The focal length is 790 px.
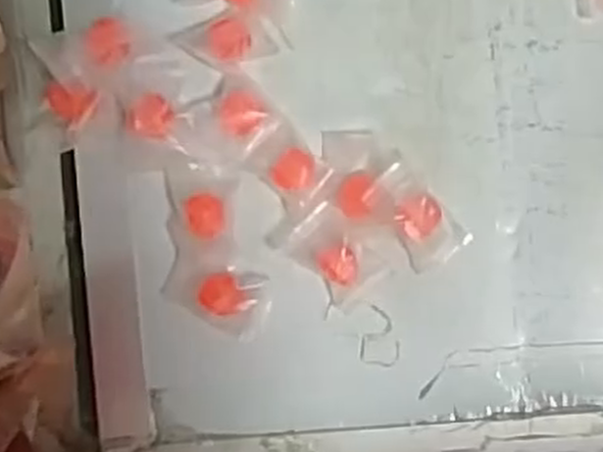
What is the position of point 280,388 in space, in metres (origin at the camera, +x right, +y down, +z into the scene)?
(-0.008, 0.081, 0.404)

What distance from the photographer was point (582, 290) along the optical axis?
38.3cm

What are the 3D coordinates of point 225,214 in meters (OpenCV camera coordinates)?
(-0.034, -0.006, 0.397)

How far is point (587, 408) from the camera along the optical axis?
1.252ft

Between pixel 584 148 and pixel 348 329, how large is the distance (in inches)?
5.94

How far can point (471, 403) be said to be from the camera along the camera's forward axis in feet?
1.28

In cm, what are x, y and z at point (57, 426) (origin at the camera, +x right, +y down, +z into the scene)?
(-11.5, 9.8, 42.0)

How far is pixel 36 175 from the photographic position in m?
0.42

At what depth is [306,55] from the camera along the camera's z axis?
0.40 meters

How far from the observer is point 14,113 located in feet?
1.38

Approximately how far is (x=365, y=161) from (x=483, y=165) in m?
0.06

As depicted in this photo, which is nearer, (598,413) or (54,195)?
(598,413)

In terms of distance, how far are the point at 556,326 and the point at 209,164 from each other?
19.0 centimetres

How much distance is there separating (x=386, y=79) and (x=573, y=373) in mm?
176

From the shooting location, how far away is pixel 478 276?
1.275 feet

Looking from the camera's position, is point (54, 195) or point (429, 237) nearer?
point (429, 237)

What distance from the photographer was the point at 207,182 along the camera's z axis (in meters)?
0.40

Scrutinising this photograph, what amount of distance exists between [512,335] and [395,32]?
163mm

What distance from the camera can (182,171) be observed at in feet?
1.32

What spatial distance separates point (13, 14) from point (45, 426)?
0.20 metres
